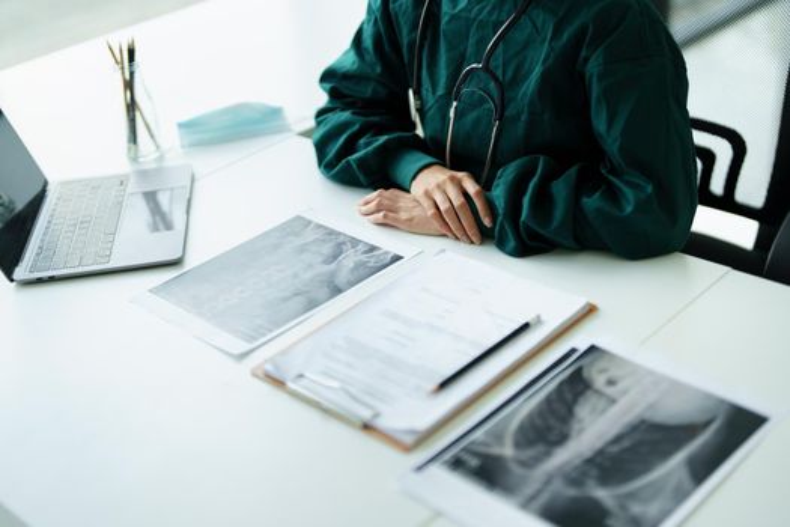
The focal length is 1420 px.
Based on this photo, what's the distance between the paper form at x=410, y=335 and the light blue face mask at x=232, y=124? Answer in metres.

About 0.59 metres.

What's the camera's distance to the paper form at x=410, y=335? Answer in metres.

About 1.39 metres.

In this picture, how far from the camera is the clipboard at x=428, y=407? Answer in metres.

About 1.30 metres.

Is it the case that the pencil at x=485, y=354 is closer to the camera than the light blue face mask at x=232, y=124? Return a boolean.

True

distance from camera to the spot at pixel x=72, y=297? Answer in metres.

About 1.54 metres.

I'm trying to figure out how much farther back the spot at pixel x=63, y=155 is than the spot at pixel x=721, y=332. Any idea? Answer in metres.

About 0.48 metres.

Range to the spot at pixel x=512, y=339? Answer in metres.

About 1.37 metres.

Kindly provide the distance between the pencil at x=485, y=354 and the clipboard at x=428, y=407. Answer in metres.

About 0.09 metres.

